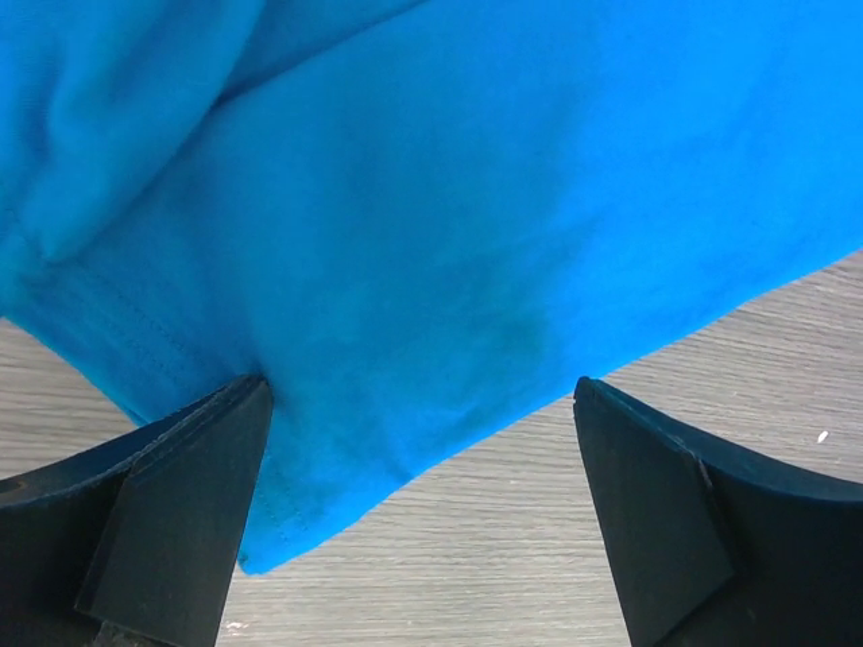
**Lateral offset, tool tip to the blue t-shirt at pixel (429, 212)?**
From here, 0.3 centimetres to the right.

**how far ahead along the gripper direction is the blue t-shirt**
3.3 centimetres ahead.

